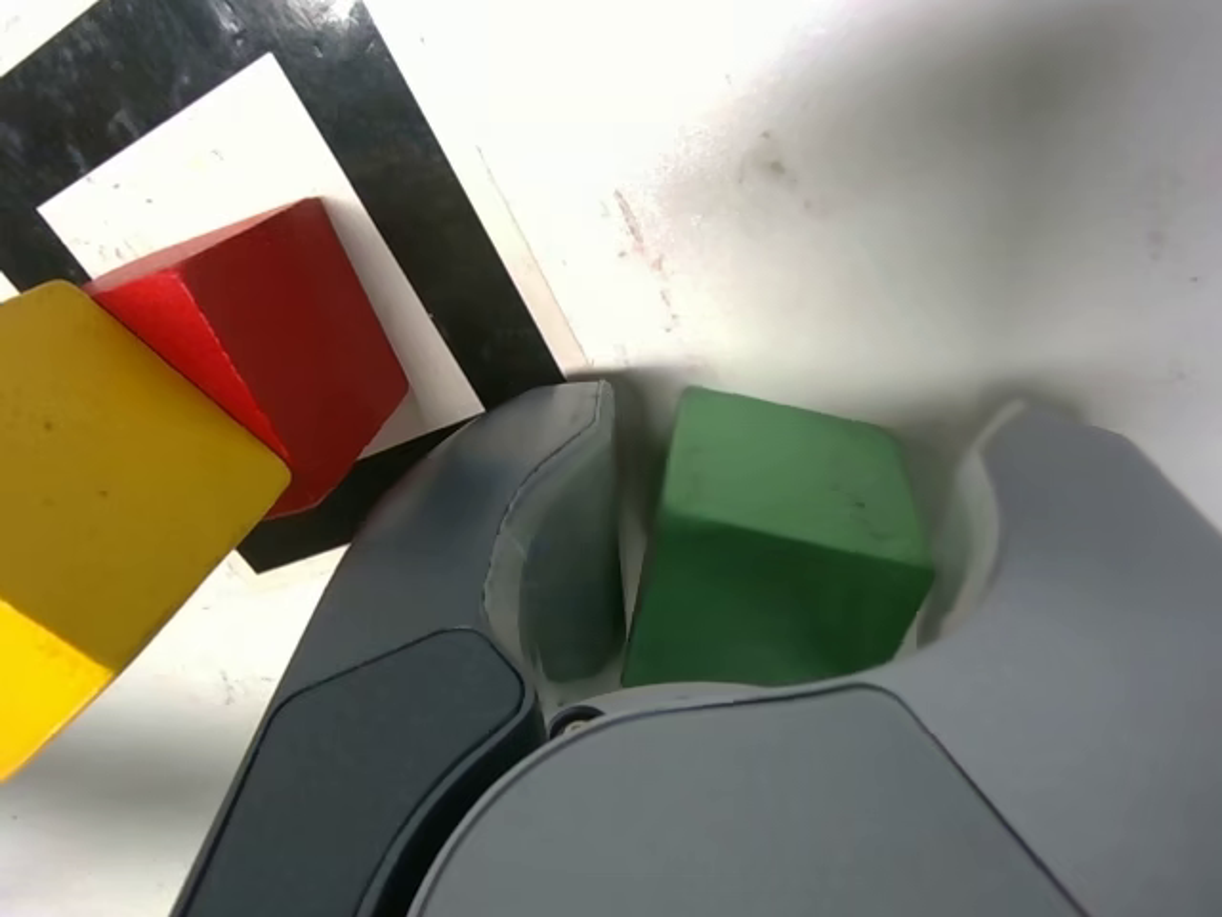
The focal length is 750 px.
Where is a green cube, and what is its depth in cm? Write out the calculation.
Position in the image: (774, 545)
Edges: (654, 535), (927, 591)
Size in pixels = sqrt((927 - 654)^2 + (591 - 535)^2) = 279 px
Physical size: about 3.9 cm
Depth = focal length * physical size / size in pixels = 750 * 3.9 / 279 = 10.5 cm
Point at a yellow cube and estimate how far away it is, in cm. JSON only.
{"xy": [115, 480], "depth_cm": 9.0}
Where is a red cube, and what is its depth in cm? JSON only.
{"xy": [289, 365], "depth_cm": 11.5}
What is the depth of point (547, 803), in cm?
5.6
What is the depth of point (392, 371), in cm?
14.3
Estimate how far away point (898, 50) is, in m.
0.106
